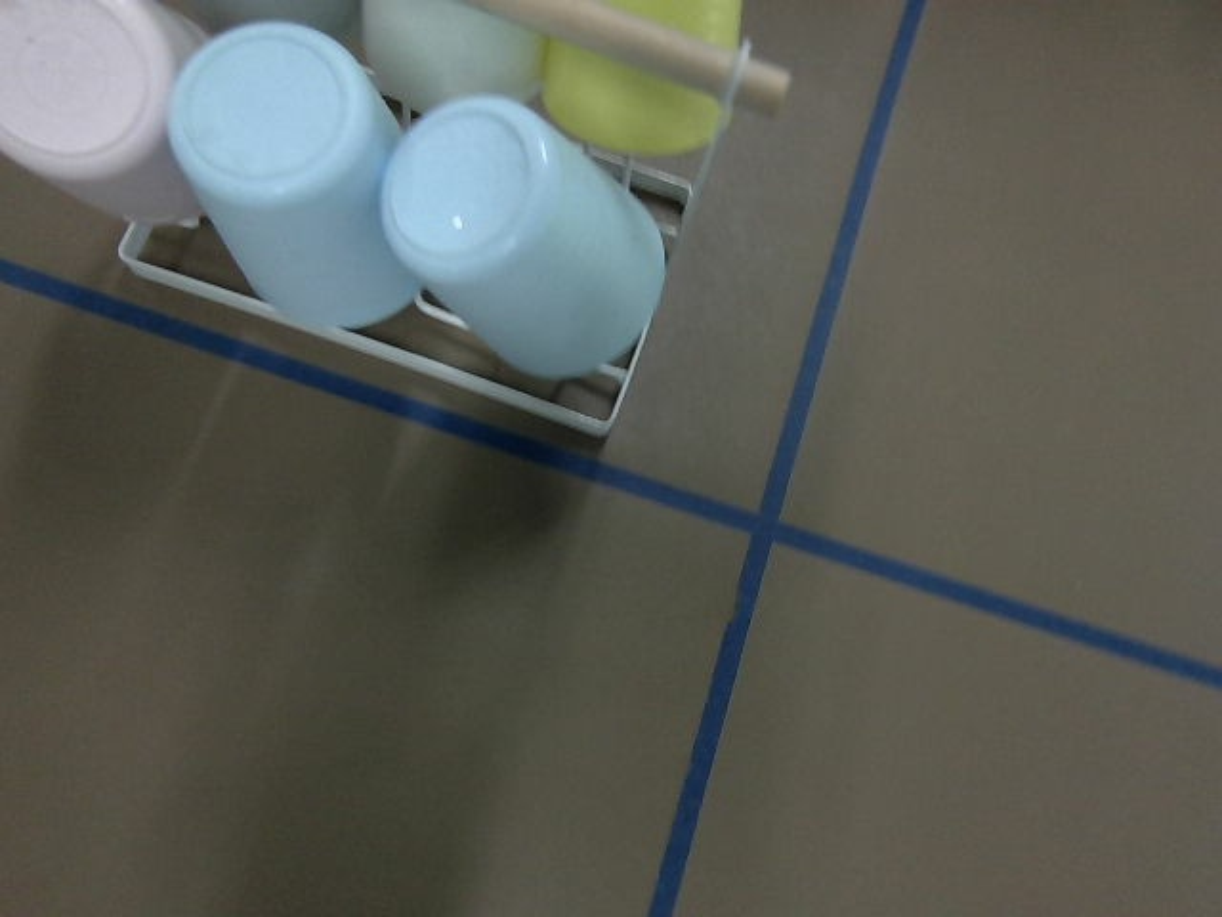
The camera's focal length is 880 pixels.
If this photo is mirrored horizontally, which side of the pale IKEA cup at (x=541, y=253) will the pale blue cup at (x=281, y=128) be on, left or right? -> Right.
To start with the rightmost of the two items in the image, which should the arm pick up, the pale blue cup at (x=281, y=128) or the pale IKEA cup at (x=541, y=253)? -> The pale IKEA cup.
